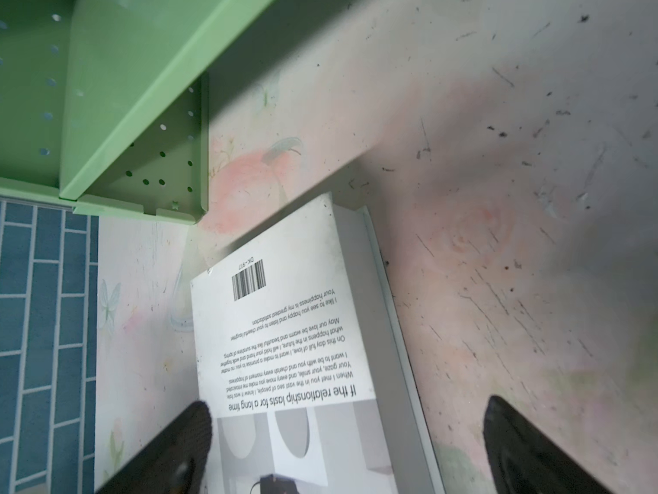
Distance from the fingertips to the book @ column 307, row 384: 3 in.
